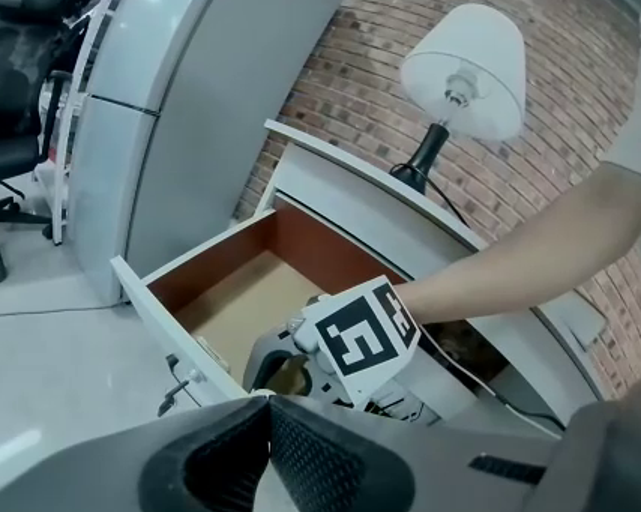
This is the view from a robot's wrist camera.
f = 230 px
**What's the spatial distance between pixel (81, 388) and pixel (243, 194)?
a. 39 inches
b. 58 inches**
a. 39 inches

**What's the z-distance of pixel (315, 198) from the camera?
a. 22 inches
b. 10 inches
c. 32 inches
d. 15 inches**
d. 15 inches

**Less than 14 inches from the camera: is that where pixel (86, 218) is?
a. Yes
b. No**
b. No

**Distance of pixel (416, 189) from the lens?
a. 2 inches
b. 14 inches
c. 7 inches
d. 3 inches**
b. 14 inches

